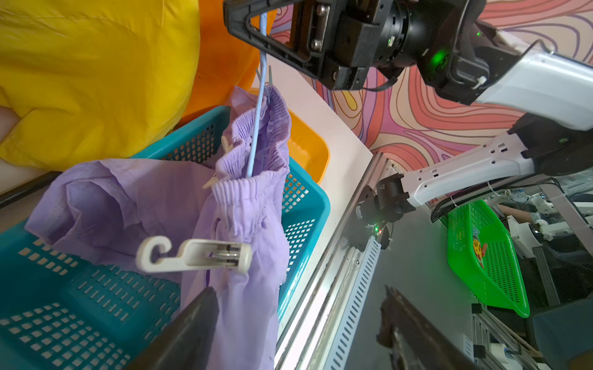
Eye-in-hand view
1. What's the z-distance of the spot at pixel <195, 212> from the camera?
about 26.2 cm
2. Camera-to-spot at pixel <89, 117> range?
about 27.3 cm
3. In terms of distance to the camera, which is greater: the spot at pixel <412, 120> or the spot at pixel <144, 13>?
the spot at pixel <412, 120>
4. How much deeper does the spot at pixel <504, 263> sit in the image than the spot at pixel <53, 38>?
about 54.9 cm
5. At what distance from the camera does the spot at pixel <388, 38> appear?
about 19.0 cm
